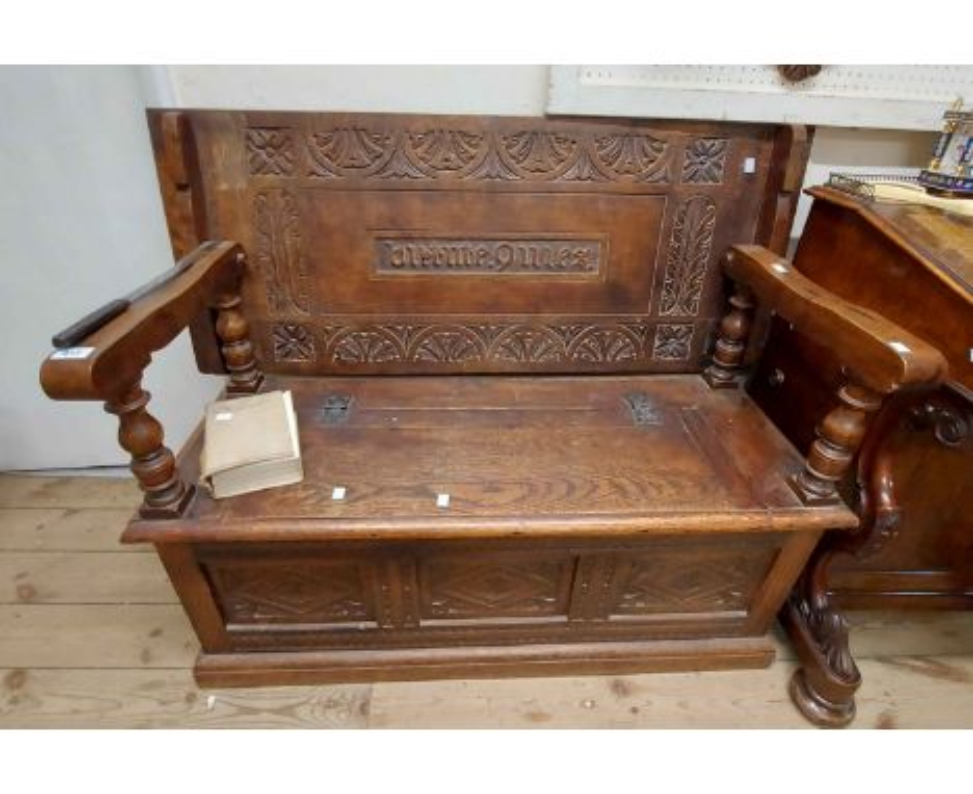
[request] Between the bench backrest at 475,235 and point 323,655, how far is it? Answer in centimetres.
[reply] About 62.6 cm.
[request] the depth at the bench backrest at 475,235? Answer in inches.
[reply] About 37.5 in.
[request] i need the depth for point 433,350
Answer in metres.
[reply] About 1.020 m.
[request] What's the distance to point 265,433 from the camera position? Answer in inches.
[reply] About 32.2 in.
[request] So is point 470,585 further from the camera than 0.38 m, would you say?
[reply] Yes.
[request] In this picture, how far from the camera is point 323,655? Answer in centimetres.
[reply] About 91.9 cm.
